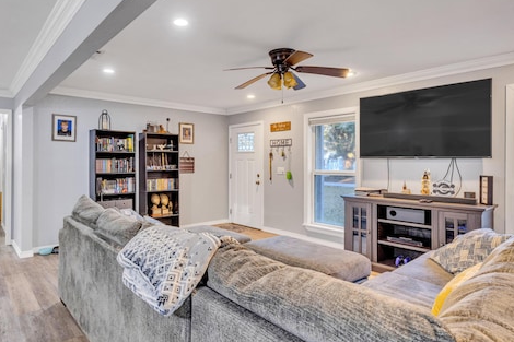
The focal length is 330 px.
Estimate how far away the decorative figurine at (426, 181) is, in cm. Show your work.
Opposite edges: (427, 170), (425, 195)
Actual size ≈ 29.3 cm
Size in pixels = √((427 − 425)² + (195 − 170)²) = 25 px
Depth = focal length × actual size ÷ size in pixels = 330 × 29.3 ÷ 25 = 386.8 cm
